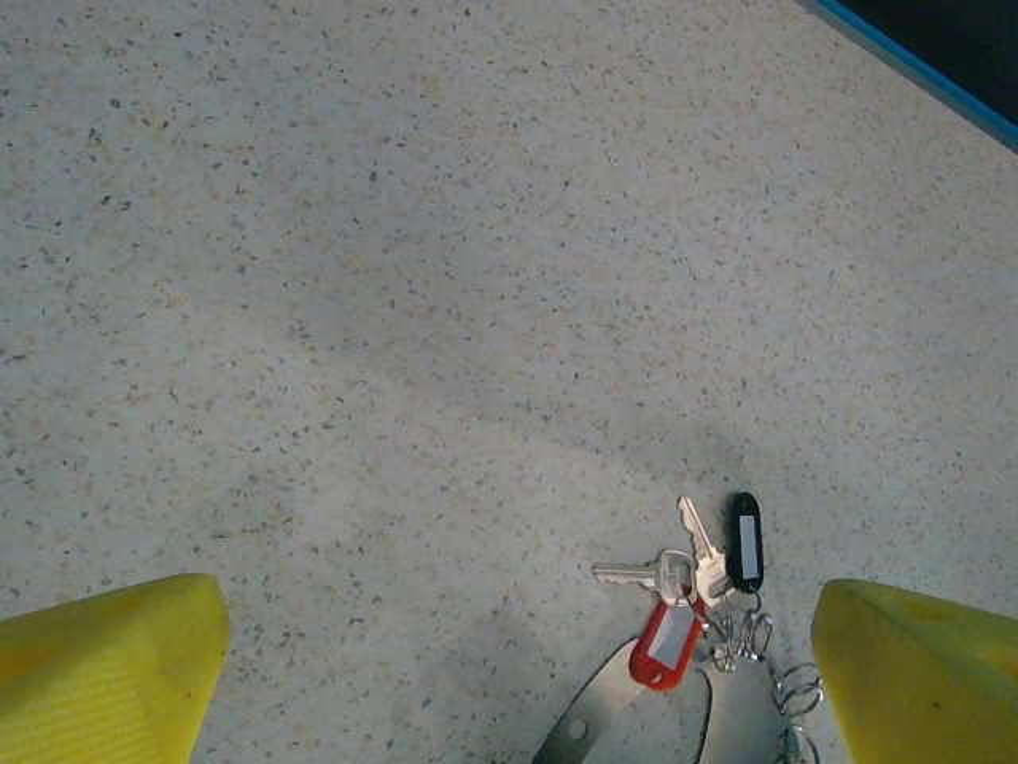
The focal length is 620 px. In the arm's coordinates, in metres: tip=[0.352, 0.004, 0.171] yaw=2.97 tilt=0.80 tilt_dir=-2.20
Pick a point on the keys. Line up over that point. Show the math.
Keys: pixel (689, 572)
Going straight down, the gripper lands at: (349, 555)
Gap right in the picture ≈ 0.158 m
Gap up in the picture ≈ -0.010 m
Picture right, in the arm's axes = (cos(yaw), sin(yaw)) = (cos(2.97), sin(2.97)) = (-0.985, 0.171)
Picture up, in the arm's axes = (-sin(yaw), cos(yaw)) = (-0.171, -0.985)
Move = gap right × picture right + gap up × picture up = 0.158 × (-0.985, 0.171) + (-0.010) × (-0.171, -0.985) = (-0.154, 0.037) m
New position = tip + move = (0.352, 0.004) + (-0.154, 0.037) = (0.198, 0.041) m
Distance to move = √((-0.154)² + 0.037²) = 0.158 m
Lined up already (within 0.02 m)? 0.158 ≥ 0.02, so no
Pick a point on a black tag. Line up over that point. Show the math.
Black tag: pixel (743, 540)
Going straight down, the gripper lands at: (349, 555)
Gap right in the picture ≈ 0.186 m
Gap up in the picture ≈ 0.004 m
Picture right, in the arm's axes = (cos(yaw), sin(yaw)) = (cos(2.97), sin(2.97)) = (-0.985, 0.171)
Picture up, in the arm's axes = (-sin(yaw), cos(yaw)) = (-0.171, -0.985)
Move = gap right × picture right + gap up × picture up = 0.186 × (-0.985, 0.171) + 0.004 × (-0.171, -0.985) = (-0.184, 0.028) m
New position = tip + move = (0.352, 0.004) + (-0.184, 0.028) = (0.168, 0.032) m
Distance to move = √((-0.184)² + 0.028²) = 0.186 m
Lined up already (within 0.02 m)? 0.186 ≥ 0.02, so no
